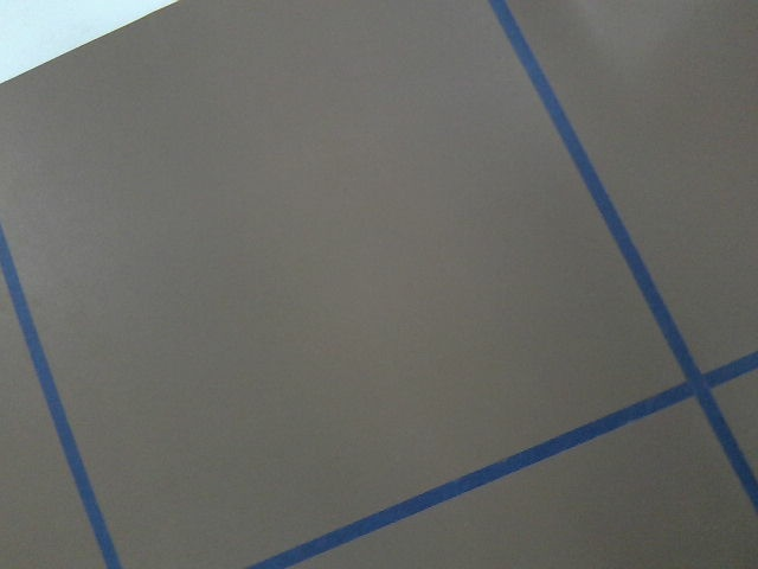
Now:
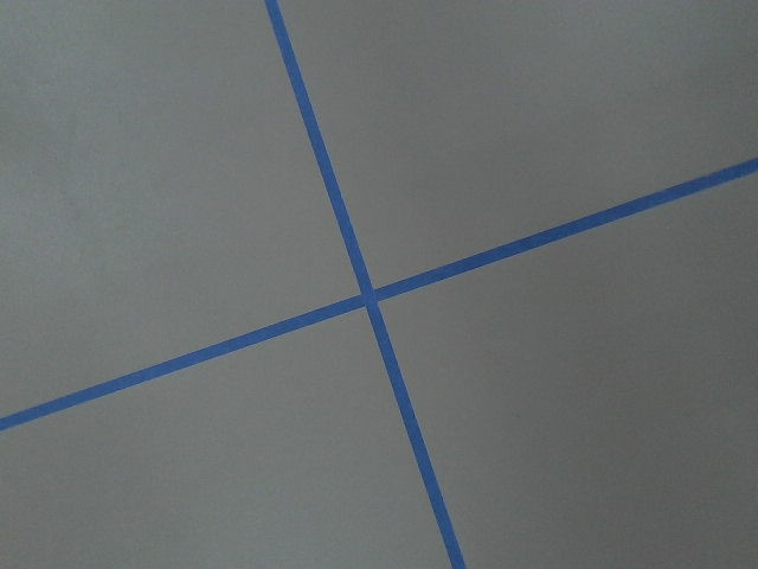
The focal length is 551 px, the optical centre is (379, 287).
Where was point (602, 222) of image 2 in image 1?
[390, 521]
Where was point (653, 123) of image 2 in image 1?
[439, 401]
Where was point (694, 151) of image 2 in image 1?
[487, 432]
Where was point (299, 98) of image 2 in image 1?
[45, 384]
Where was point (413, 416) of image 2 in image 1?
out of view
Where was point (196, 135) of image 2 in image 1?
out of view
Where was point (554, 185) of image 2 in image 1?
[334, 478]
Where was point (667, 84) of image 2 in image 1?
[452, 354]
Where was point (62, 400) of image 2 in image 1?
out of view
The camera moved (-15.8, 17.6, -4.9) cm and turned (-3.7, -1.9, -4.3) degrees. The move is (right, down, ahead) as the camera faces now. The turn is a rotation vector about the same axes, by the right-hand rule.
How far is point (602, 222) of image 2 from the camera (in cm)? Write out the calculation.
In image 1: (390, 521)
Lens distortion: small
Without the rotation = (390, 521) rotated by (3.7, 1.9, 4.3) degrees = (392, 481)
Shift in y = 481 - 222 = 259 px
Pixels from centre = 481 - 287 = 194 px
Depth = (focal length * move down - pixels from centre * move ahead) / shift = (551 * 17.6 - 194 * (-4.9)) / 259 = (9697.6 - (-950.6)) / 259 = 10648.2 / 259 = 41.1 cm
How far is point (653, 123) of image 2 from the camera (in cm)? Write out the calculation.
In image 1: (439, 401)
Lens distortion: small
Without the rotation = (439, 401) rotated by (3.7, 1.9, 4.3) degrees = (449, 370)
Shift in y = 370 - 123 = 247 px
Pixels from centre = 370 - 287 = 83 px
Depth = (focal length * move down - pixels from centre * move ahead) / shift = (551 * 17.6 - 83 * (-4.9)) / 247 = (9697.6 - (-406.7)) / 247 = 10104.3 / 247 = 40.9 cm
